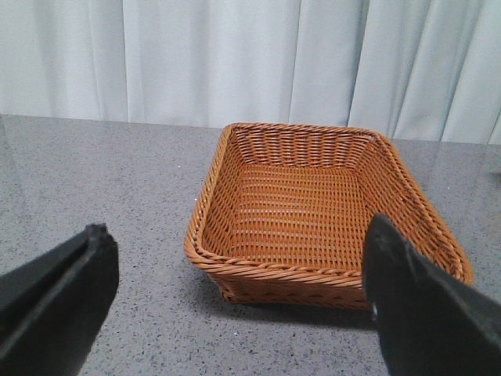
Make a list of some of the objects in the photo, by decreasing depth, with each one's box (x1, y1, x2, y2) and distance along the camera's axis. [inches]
1. white curtain: [0, 0, 501, 144]; 27.5 in
2. brown wicker basket: [185, 123, 472, 309]; 18.8 in

